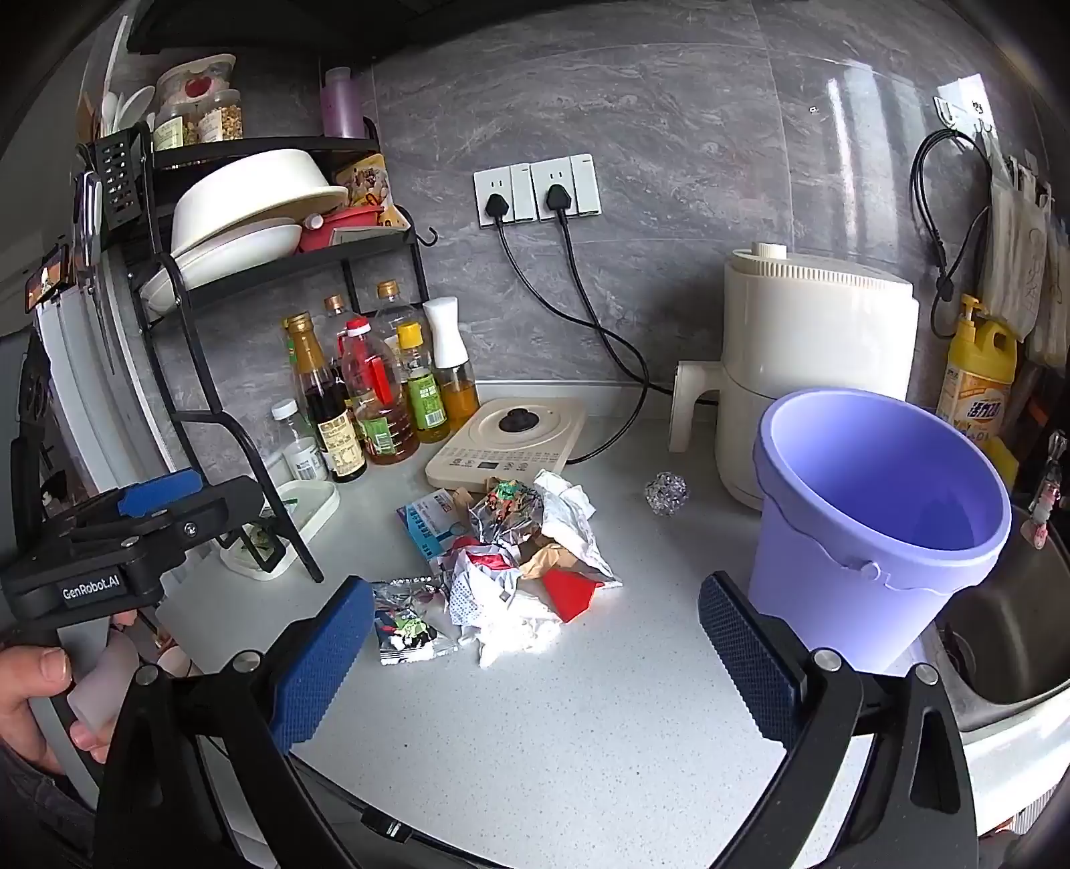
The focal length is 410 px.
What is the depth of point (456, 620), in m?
0.294
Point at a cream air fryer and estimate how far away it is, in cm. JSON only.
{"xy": [804, 321], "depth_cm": 27.2}
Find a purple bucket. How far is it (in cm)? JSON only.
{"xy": [886, 514], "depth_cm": 25.6}
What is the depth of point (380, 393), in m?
0.539
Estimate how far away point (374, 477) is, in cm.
56.4
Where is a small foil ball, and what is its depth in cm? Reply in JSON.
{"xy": [667, 493], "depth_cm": 39.6}
